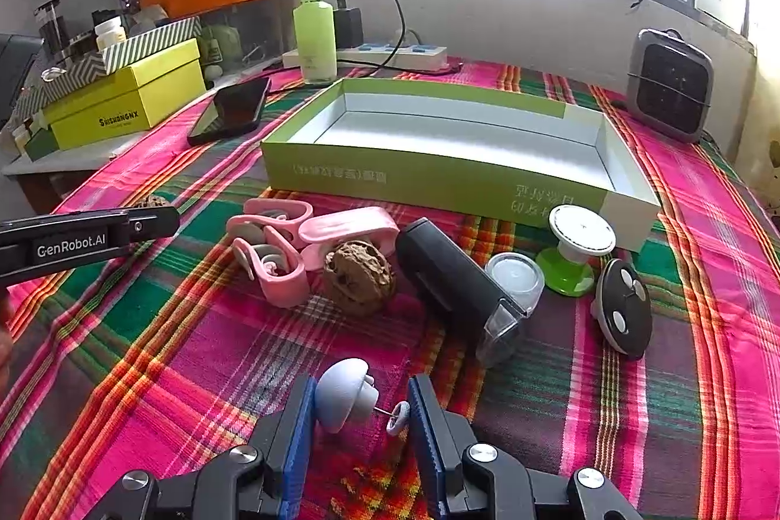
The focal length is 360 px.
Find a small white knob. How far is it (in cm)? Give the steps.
Pixel: (341, 393)
Edges: (330, 367), (356, 420)
Span in the image = √((356 − 330)² + (420 − 367)²) = 59 px
Real span ≈ 1.8 cm
Distance from the camera = focal length × real span / span in the image = 360 × 1.8 / 59 = 11.0 cm
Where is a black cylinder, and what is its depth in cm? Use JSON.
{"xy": [449, 274], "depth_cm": 13.5}
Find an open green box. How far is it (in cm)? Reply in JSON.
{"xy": [420, 182], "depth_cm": 19.1}
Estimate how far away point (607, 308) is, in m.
0.123
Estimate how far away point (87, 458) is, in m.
0.115
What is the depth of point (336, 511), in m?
0.104
